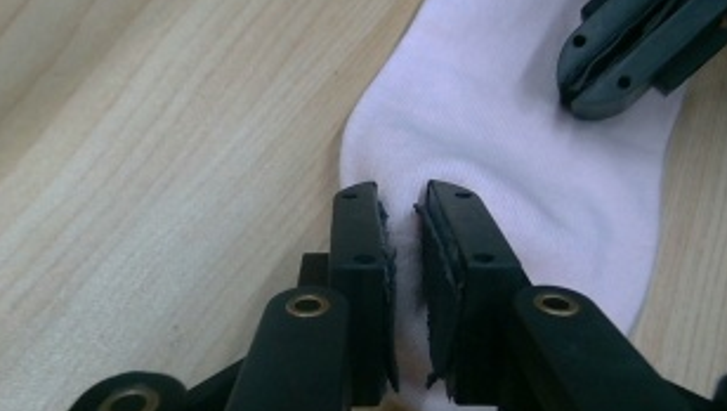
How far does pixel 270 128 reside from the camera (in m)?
0.14

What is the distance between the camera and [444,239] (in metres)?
0.09

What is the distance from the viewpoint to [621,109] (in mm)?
134

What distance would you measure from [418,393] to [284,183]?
6.0 cm

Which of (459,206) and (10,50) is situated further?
(10,50)

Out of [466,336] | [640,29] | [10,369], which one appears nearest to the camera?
[466,336]

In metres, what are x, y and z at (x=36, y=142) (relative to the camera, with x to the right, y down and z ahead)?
(-0.079, -0.015, 0.124)

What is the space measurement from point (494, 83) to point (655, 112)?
51mm

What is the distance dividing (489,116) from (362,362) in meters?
0.08

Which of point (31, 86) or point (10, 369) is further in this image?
point (31, 86)

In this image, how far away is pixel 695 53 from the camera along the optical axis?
0.12 metres

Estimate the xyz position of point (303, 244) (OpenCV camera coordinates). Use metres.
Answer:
(-0.014, 0.009, 0.119)

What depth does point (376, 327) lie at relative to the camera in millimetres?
76

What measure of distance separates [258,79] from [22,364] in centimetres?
8.8

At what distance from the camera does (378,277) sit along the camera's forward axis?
7.6 centimetres

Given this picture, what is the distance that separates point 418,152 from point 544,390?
0.07 metres

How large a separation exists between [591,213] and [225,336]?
0.286 feet

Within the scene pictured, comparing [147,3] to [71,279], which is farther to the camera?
[147,3]

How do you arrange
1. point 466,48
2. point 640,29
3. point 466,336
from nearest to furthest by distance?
point 466,336, point 640,29, point 466,48

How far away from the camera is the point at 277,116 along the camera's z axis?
137 mm

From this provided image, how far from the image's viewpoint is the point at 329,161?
0.13 metres

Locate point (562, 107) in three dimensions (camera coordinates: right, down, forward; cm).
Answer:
(5.3, -2.6, 13.7)

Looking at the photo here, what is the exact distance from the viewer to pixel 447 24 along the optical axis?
0.507 ft
